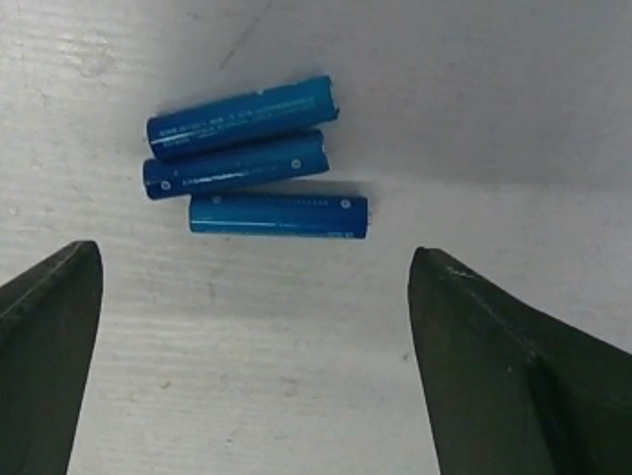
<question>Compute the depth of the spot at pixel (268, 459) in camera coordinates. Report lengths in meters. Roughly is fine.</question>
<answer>about 0.23 m</answer>
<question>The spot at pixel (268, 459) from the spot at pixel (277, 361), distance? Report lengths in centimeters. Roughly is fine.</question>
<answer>about 4 cm</answer>
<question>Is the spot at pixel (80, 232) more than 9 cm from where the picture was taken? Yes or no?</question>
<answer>yes</answer>
